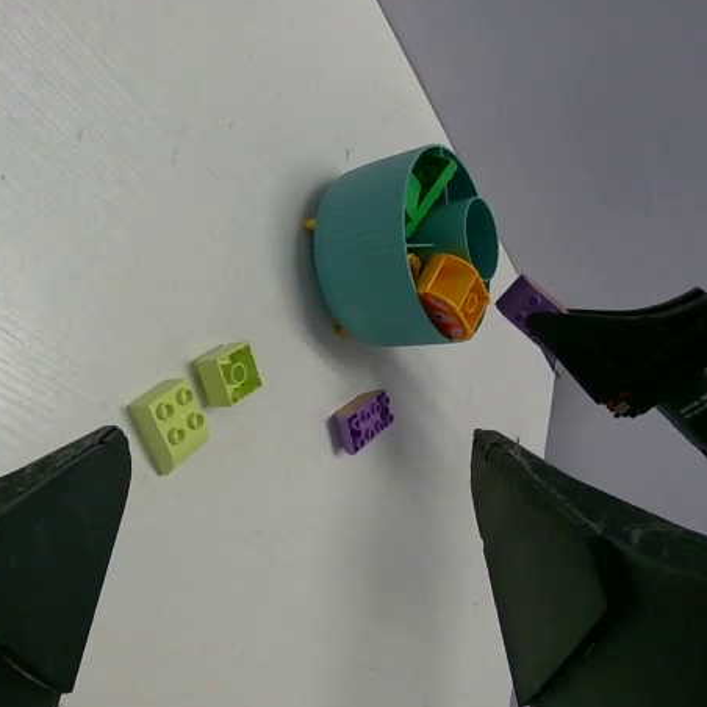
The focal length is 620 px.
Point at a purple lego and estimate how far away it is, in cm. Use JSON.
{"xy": [365, 418], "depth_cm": 49.5}
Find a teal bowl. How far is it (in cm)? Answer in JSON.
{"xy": [360, 246], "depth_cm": 43.0}
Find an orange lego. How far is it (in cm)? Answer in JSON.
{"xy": [451, 288], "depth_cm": 41.6}
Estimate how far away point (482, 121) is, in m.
0.659
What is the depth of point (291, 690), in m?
0.443
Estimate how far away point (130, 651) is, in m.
0.338
